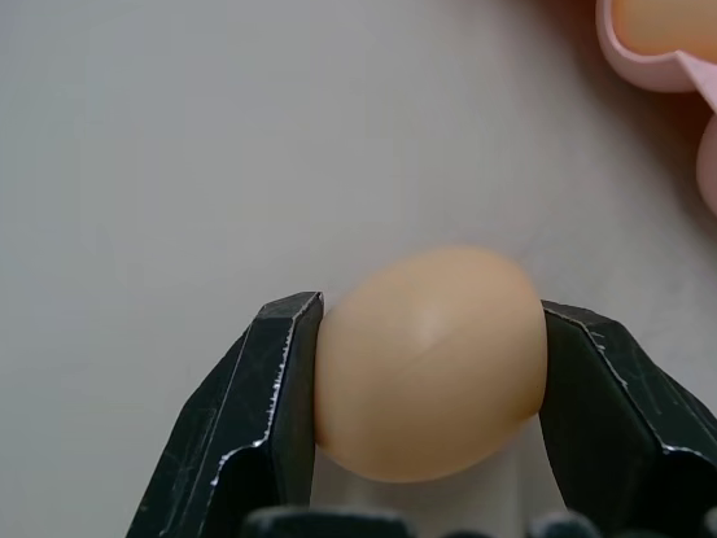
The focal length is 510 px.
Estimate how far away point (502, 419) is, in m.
0.080
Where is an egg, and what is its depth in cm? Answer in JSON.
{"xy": [428, 361], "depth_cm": 7.6}
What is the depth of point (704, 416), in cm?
6.3
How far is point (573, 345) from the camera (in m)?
0.079
